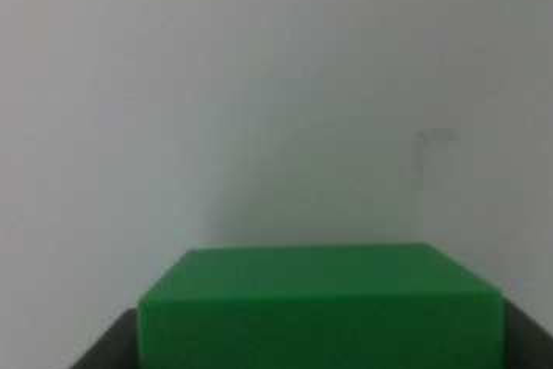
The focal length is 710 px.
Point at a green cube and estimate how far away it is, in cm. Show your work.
Location: (321, 349)
Opposite edges: (139, 354), (502, 354)
Span in pixels = 502 - 139 = 363 px
True span ≈ 5.2 cm
Depth = focal length · true span / span in pixels = 710 · 5.2 / 363 = 10.2 cm
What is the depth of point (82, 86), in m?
0.16
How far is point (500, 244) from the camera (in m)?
0.17
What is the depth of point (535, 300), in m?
0.17
